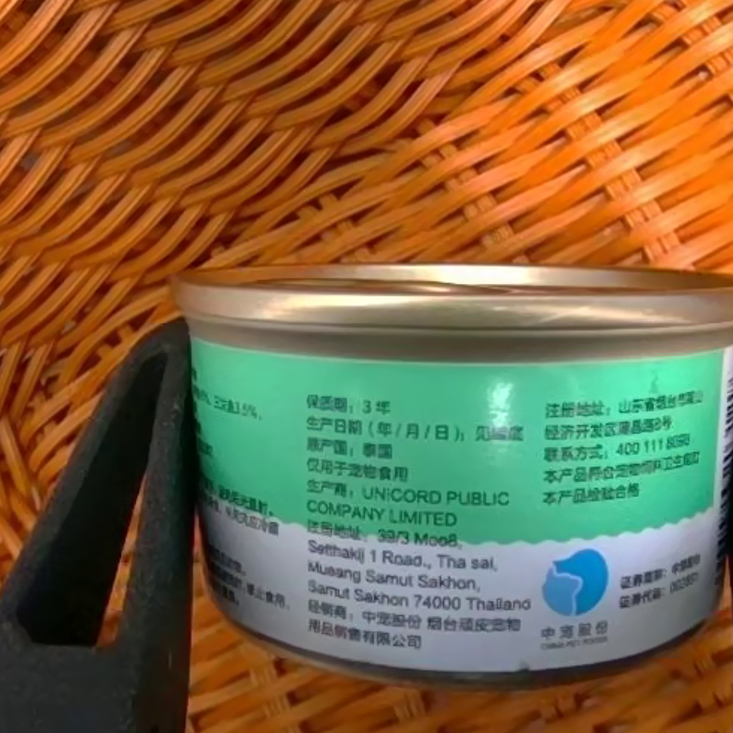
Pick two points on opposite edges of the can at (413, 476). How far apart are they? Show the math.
Physical size ~ 5.7 cm
Edge pixels: (201, 476), (729, 476)
Size in the image = 729 - 201 = 528 px
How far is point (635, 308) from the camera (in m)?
0.09
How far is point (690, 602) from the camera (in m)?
0.10
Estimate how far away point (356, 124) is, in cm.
16.0
